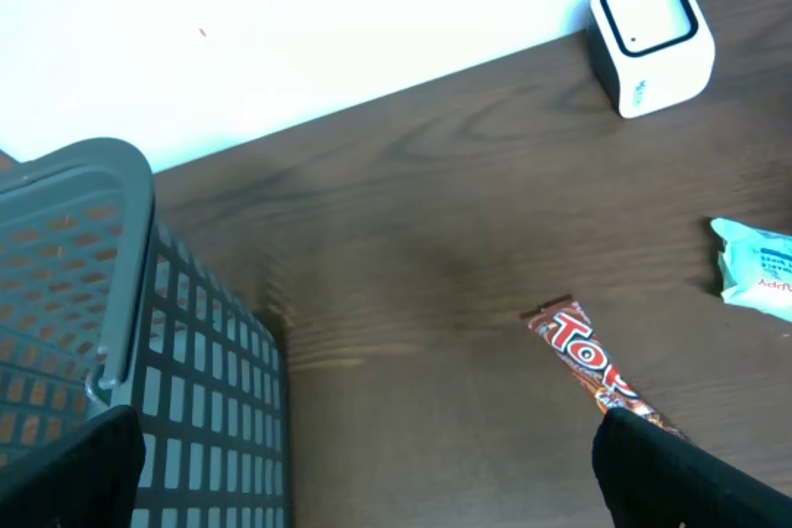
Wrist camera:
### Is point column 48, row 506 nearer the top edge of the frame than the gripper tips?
no

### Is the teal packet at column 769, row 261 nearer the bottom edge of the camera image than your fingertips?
no

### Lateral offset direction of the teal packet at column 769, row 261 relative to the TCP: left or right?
right

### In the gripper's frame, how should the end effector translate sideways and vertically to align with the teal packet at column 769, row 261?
right 12.9 in, down 3.7 in

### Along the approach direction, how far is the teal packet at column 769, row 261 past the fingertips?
10.8 in

